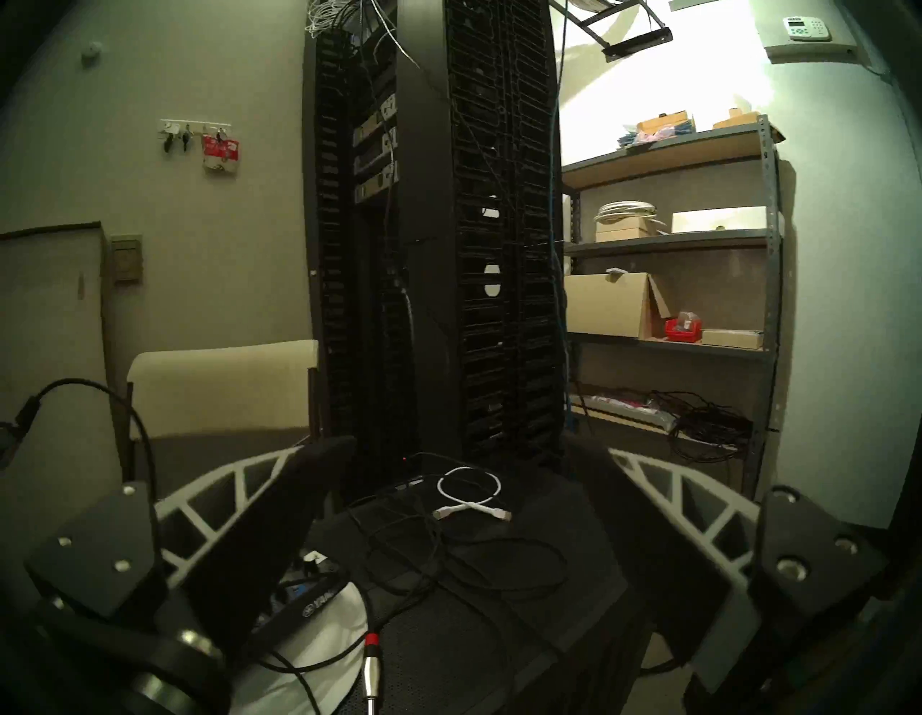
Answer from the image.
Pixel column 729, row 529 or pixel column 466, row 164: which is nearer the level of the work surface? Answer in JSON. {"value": "pixel column 729, row 529"}
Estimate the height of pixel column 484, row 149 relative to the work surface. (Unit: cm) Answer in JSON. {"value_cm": 54.4}
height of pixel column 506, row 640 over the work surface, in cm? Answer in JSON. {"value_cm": 0.0}
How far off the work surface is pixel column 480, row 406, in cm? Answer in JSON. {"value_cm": 9.4}
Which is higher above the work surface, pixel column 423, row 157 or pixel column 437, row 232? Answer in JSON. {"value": "pixel column 423, row 157"}
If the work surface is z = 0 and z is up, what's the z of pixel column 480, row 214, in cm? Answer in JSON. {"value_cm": 43.1}
